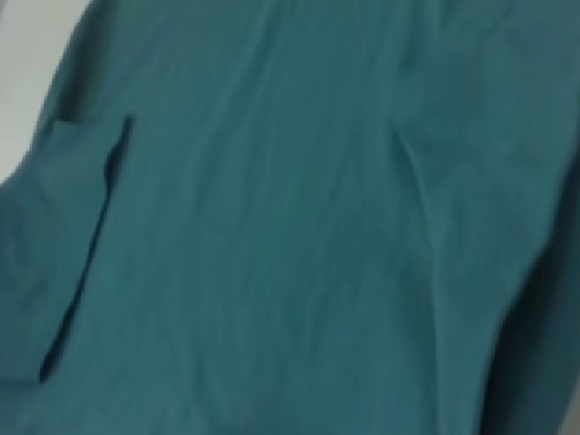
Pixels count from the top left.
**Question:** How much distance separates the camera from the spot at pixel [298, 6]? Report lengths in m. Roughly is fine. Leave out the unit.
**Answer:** 0.45

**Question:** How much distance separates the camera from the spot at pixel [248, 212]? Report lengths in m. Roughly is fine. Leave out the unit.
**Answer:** 0.41

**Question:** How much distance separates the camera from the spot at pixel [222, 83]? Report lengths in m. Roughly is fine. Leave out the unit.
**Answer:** 0.48

